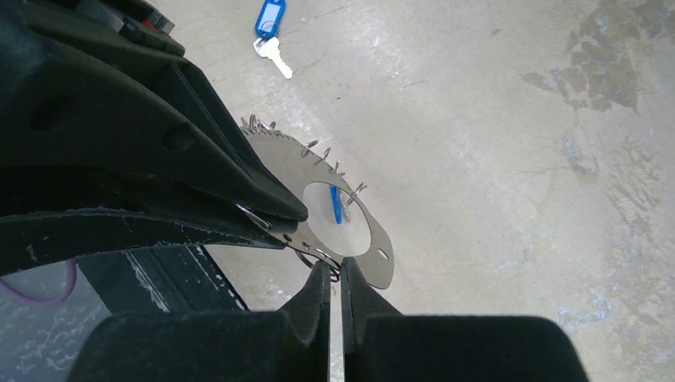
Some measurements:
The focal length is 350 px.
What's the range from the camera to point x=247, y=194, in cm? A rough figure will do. 12 cm
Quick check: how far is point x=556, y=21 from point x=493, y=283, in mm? 275 mm
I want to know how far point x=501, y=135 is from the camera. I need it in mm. 353 mm
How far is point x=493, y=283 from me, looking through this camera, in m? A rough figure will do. 0.35 m
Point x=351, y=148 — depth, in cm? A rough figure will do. 36 cm
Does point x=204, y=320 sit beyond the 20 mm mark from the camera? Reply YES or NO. YES
